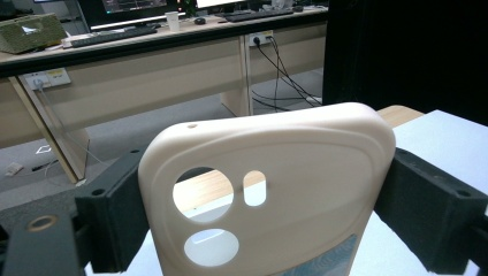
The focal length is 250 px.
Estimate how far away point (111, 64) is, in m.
1.352
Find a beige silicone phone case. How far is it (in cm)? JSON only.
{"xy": [319, 150], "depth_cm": 7.5}
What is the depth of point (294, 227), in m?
0.086
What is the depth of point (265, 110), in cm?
206.7
